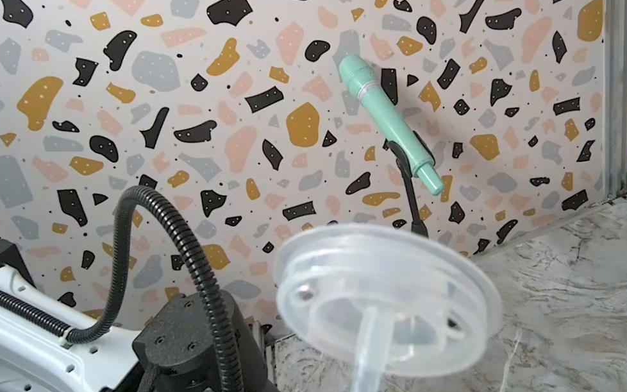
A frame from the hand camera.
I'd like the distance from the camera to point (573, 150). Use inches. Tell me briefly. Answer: Point (573, 150) sits 29.7 inches from the camera.
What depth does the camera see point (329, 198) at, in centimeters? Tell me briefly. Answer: The camera sees point (329, 198) at a depth of 73.1 centimeters.
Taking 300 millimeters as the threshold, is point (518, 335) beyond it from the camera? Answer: Yes
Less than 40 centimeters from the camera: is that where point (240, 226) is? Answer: No
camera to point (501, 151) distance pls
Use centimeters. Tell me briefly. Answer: The range from the camera to point (501, 151) is 73.7 centimeters.
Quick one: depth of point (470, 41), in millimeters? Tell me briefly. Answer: From the viewpoint of this photo, point (470, 41) is 650 millimeters away.
